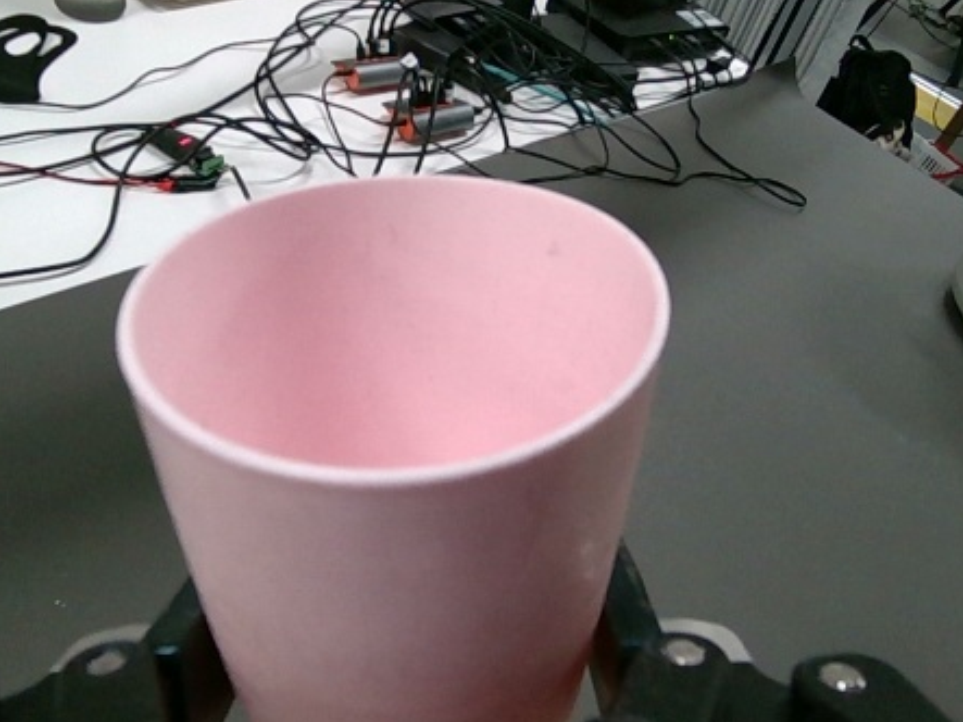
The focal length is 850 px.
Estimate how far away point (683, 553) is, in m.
0.62
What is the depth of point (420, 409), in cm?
15.4
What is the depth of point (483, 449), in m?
0.16
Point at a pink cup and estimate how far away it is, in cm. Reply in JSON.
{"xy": [392, 375], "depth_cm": 15.0}
